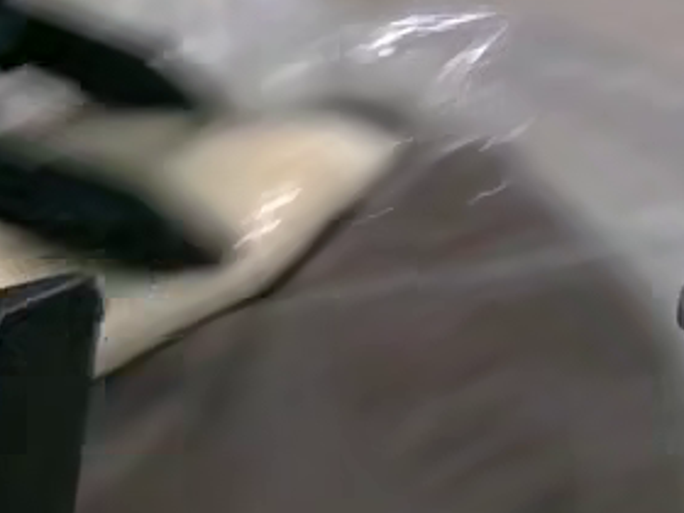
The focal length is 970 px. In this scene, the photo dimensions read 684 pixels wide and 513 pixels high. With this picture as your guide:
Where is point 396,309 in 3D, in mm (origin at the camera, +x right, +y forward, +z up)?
(15, 262, -14)

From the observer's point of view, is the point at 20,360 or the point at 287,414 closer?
the point at 20,360

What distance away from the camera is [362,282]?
10.64 inches

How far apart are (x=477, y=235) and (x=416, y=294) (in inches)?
1.12

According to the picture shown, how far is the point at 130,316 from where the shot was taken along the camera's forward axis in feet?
0.788

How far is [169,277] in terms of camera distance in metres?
0.244

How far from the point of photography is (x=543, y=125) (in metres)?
0.318

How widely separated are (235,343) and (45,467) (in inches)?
7.01

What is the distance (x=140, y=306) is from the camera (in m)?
0.241

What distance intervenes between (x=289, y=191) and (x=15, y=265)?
7.5 centimetres

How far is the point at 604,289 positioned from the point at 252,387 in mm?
97

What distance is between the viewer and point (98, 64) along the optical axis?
275 millimetres

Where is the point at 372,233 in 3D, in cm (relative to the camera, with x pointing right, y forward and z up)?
(0.9, 28.5, 0.7)

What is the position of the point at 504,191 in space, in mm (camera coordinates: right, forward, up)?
(49, 292, 20)

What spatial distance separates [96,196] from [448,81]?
0.153 meters

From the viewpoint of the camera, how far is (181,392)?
0.807 feet

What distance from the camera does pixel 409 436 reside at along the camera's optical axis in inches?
9.08

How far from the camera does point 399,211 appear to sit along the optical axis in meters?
0.291

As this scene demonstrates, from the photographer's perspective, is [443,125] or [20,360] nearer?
[20,360]

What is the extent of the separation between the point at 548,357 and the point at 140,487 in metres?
0.104
